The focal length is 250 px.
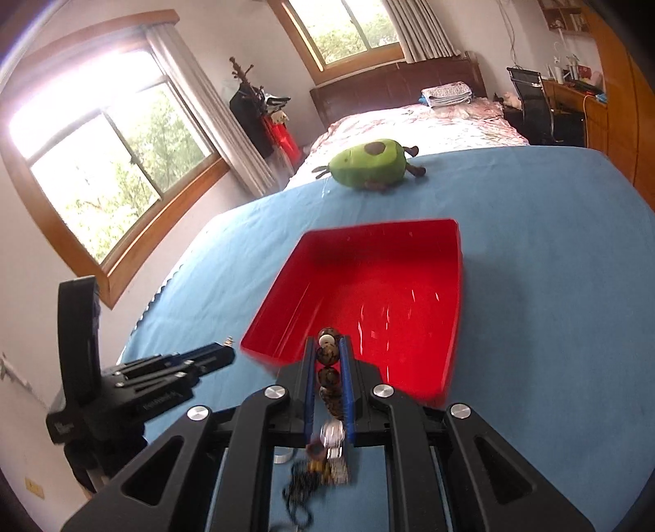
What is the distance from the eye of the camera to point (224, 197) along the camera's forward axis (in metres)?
1.865

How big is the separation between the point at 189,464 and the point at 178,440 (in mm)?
13

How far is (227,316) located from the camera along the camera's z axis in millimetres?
472

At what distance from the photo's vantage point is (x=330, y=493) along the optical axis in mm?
199

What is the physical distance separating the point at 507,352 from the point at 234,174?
2.244 meters

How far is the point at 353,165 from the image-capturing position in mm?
523

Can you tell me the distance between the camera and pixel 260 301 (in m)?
0.462

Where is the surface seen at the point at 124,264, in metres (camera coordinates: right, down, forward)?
(-1.226, -0.088, 1.154)

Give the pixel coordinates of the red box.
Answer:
(454, 294)

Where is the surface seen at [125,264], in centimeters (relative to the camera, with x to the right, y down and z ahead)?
(-122.0, -9.1, 116.3)

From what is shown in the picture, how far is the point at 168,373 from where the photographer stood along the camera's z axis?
0.462 feet

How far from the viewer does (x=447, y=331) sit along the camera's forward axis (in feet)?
0.894

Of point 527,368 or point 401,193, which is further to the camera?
point 401,193

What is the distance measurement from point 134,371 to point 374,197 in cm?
52.9

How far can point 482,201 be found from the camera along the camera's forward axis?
1.247ft

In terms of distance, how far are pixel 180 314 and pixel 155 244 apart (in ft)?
3.687

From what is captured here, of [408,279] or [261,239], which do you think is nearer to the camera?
[408,279]

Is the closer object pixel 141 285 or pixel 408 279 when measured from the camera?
pixel 408 279

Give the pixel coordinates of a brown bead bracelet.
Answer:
[328,370]
